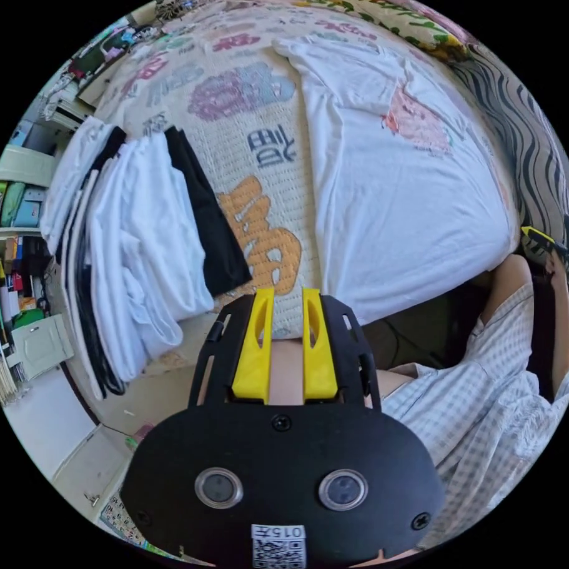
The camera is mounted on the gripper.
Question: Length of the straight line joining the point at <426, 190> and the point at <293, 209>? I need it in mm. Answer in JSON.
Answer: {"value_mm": 222}

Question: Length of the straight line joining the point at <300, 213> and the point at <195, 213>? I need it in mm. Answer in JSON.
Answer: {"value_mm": 126}

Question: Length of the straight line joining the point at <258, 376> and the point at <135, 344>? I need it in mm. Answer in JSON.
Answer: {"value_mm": 138}

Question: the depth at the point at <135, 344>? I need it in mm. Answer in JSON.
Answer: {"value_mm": 120}

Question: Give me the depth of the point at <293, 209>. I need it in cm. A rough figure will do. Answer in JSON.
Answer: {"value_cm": 21}

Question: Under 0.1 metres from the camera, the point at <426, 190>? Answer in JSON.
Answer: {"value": false}

